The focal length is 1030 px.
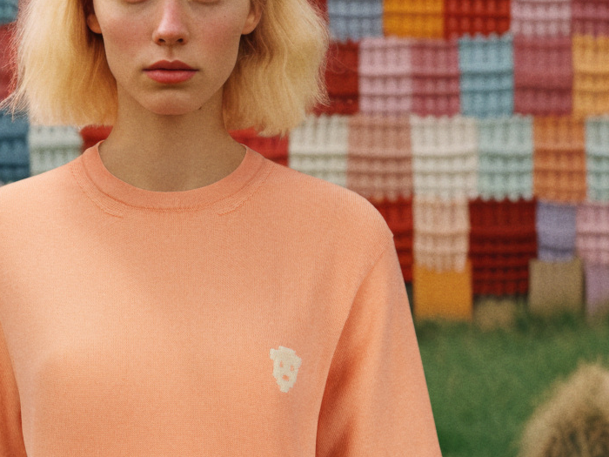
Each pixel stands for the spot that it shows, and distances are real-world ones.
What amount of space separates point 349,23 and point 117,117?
2292mm

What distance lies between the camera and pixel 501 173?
3604mm

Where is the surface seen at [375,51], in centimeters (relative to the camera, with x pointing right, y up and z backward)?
(24, 60, -353)

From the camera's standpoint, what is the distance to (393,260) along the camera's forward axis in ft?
4.43

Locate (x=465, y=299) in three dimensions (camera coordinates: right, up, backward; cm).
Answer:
(52, -23, -355)

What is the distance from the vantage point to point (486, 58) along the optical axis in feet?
11.8

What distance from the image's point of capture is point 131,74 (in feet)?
3.81

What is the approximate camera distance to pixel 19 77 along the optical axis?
1.40 metres

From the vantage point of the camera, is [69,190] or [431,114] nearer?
[69,190]

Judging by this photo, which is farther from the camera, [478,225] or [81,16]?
[478,225]

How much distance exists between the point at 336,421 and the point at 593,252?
2473mm

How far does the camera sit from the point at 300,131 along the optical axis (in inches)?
136

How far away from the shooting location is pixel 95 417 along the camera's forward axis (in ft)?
3.88

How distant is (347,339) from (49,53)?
1.72ft

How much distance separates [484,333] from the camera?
346 centimetres

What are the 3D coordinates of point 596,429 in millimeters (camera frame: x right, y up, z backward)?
(809, -560, -3108)

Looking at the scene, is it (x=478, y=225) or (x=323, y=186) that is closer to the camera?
(x=323, y=186)

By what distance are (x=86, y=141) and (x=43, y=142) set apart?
5.9 inches

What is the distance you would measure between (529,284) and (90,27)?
2.53m

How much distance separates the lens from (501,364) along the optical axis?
11.0 feet

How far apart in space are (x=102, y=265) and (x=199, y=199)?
5.7 inches
